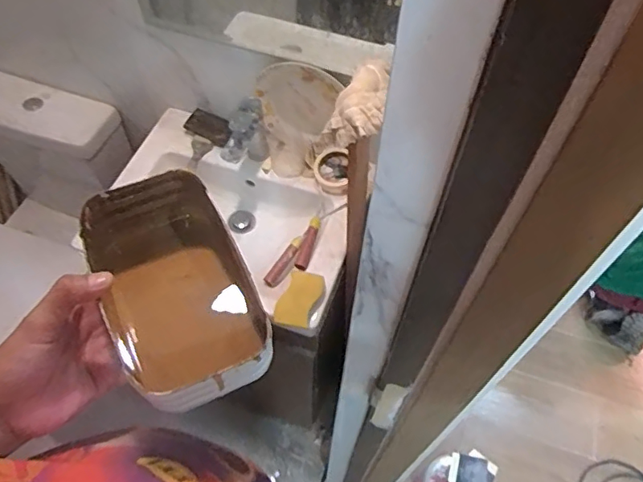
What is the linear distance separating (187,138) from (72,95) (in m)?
0.40

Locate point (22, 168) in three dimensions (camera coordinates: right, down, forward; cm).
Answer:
(-94.3, -22.9, 168.1)

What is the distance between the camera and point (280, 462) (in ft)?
5.56

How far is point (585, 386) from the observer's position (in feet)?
5.71

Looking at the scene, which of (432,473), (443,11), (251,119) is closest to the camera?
(443,11)

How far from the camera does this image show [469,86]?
0.991ft

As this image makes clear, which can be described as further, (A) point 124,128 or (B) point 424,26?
(A) point 124,128

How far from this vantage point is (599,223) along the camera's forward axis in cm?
31.5

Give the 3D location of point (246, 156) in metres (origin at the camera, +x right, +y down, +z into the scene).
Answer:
(-0.172, -0.194, 1.220)

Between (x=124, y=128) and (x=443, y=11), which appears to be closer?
(x=443, y=11)

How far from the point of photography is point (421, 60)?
0.30 meters

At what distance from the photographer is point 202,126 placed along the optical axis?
126.7 centimetres

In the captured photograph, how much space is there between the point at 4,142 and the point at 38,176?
0.448 ft

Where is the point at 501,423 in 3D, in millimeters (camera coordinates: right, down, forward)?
(572, 580, 1692)

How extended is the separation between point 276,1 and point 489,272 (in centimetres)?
244.8

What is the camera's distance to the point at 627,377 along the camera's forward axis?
182.5 centimetres

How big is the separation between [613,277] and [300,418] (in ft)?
3.38

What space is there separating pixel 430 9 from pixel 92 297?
0.969 ft

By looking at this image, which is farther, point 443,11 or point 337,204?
point 337,204

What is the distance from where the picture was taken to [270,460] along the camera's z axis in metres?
1.70

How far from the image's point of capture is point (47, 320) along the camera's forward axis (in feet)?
1.23

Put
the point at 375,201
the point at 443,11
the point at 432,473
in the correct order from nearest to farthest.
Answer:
the point at 443,11 < the point at 375,201 < the point at 432,473

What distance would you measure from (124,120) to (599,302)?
1.56m
